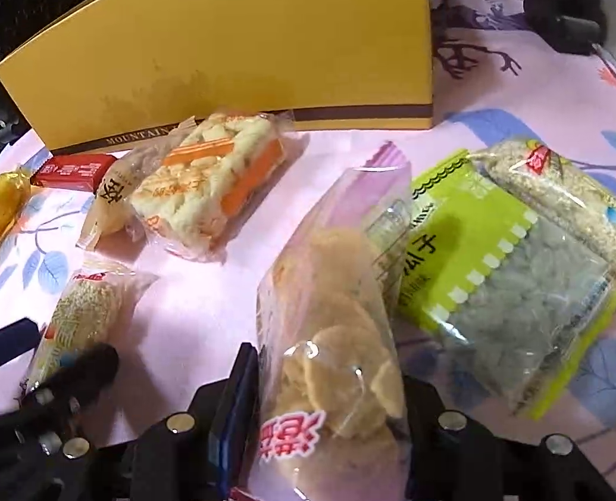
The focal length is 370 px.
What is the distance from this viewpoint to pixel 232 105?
0.200 m

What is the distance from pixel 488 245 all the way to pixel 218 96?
0.543 ft

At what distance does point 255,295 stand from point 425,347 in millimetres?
71

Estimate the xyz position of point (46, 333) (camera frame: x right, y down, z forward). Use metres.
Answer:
(-0.122, 0.037, 0.134)

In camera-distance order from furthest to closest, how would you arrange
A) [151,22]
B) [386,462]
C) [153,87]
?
[153,87] > [151,22] > [386,462]

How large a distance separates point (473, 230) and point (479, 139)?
0.084 meters

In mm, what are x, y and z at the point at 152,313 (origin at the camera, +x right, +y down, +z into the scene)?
(-72, 28, 156)

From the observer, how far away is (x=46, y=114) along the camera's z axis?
0.226 m

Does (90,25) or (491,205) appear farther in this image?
(90,25)

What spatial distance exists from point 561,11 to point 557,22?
12mm

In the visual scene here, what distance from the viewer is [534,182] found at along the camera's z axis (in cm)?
12.5

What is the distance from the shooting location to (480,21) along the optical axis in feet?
0.914

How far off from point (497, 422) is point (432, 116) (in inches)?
6.59

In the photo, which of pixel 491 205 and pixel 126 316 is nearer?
pixel 491 205

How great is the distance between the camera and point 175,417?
0.076 metres

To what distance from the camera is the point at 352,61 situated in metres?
0.164

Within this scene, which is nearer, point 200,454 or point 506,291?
point 200,454

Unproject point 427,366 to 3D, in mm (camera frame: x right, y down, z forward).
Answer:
(41, 40, 118)

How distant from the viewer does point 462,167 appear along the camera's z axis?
5.78 inches

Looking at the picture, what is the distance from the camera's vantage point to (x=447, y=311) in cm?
10.6

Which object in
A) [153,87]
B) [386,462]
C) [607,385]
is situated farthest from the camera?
[153,87]

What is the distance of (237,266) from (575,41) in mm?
332

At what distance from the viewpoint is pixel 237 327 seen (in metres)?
0.143
